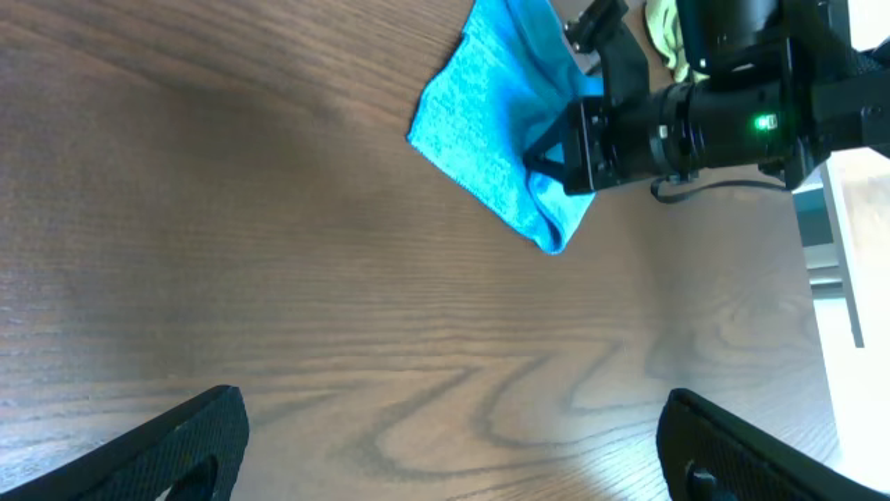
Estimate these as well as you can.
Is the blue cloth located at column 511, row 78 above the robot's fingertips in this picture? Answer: Yes.
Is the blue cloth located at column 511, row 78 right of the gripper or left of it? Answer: From what I can see, right.
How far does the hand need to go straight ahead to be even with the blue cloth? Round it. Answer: Still 38 centimeters.
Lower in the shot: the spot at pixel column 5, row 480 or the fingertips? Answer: In the shot, the spot at pixel column 5, row 480 appears lower than the fingertips.
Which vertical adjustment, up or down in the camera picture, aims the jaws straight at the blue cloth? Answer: Camera frame says up.
